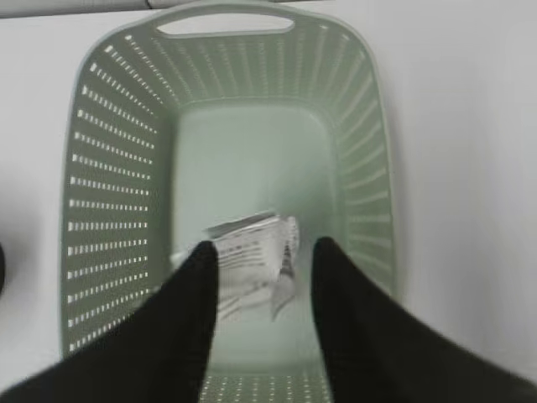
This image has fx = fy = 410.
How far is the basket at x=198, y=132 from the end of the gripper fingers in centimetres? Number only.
17.5
